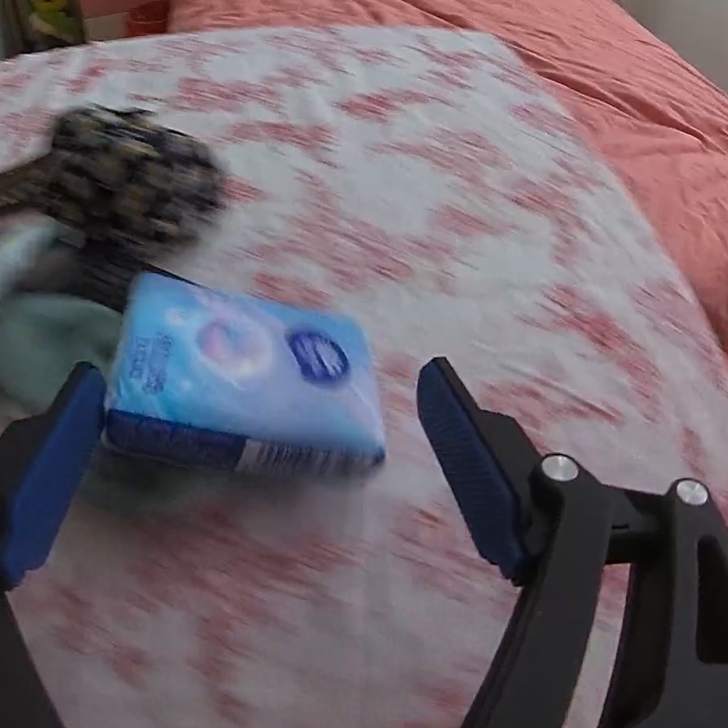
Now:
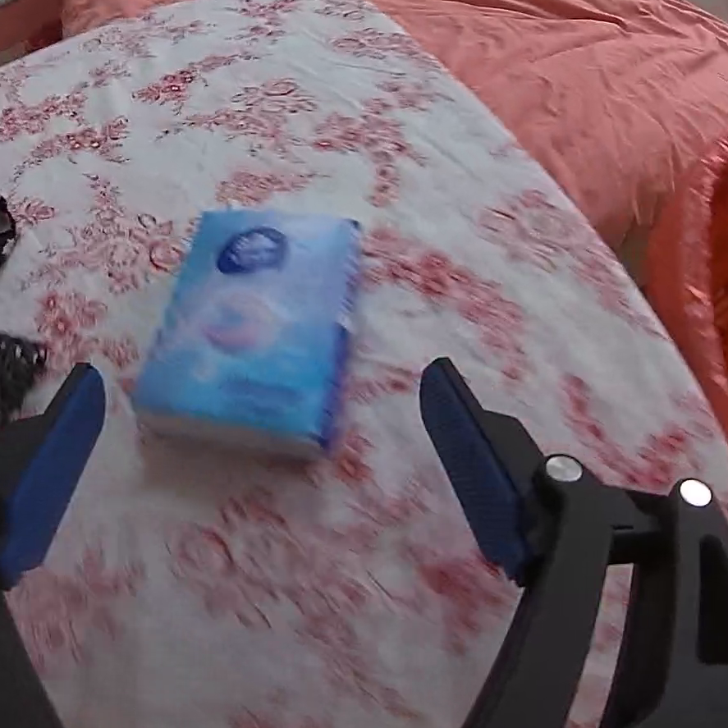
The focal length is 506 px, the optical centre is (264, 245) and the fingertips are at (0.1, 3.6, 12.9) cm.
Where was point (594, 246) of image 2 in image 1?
[708, 336]
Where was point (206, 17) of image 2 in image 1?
[394, 50]
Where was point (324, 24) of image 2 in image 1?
[502, 89]
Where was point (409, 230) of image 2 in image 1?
[587, 292]
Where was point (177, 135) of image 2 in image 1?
[386, 155]
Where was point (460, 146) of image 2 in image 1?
[618, 231]
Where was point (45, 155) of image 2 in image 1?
[245, 137]
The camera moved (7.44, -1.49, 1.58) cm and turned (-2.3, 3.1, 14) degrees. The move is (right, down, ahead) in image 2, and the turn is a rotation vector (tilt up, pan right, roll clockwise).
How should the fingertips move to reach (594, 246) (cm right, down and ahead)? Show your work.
In image 1: (708, 336)
Lens distortion: too large to triangulate
Estimated depth ≈ 15.3 cm
Right of the camera ≈ 11.8 cm
Down from the camera ≈ 0.0 cm
From the fingertips = (right, down, depth) − fingertips = (11.8, 0.0, 15.3) − (0.1, 3.6, 12.9) = (11.7, -3.6, 2.4) cm
Between the fingers? no
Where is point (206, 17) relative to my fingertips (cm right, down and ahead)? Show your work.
In image 1: (394, 50)
Lens distortion: too large to triangulate
Estimated depth ≈ 31.5 cm
Right of the camera ≈ -3.9 cm
Down from the camera ≈ -15.4 cm
From the fingertips = (right, down, depth) − fingertips = (-3.9, -15.4, 31.5) − (0.1, 3.6, 12.9) = (-4.0, -19.0, 18.6) cm
Between the fingers? no
